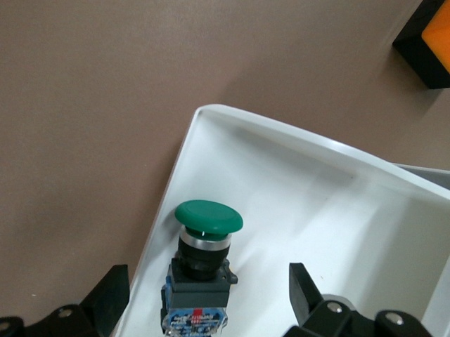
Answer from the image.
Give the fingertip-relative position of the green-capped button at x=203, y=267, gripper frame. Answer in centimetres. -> 0.2 left, 1.0 up, 2.0 back
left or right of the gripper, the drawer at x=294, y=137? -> right
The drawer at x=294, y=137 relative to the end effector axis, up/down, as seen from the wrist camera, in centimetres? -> 7.8 up
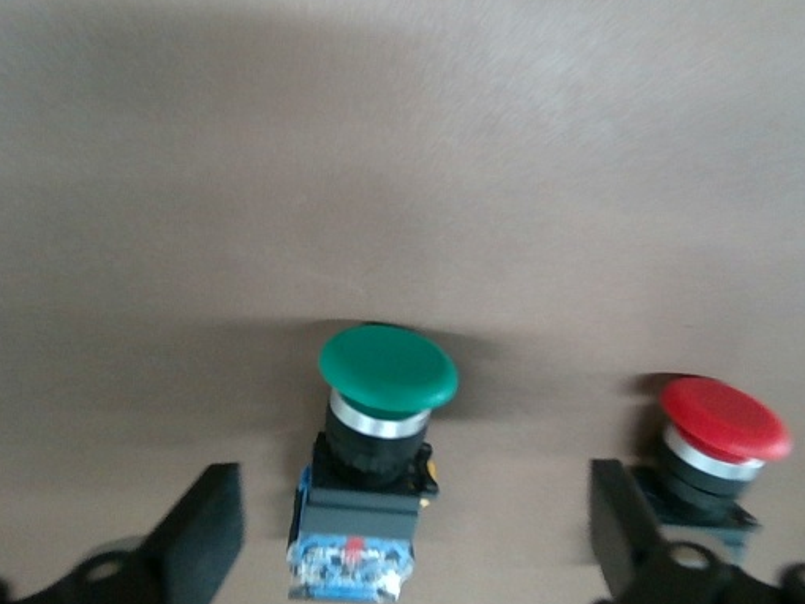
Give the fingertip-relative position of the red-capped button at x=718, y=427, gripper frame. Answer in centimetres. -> 8.9 right, 0.5 up, 1.7 forward
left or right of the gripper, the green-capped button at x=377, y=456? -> left
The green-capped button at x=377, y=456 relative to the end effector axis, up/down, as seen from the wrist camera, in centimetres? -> 0.5 up
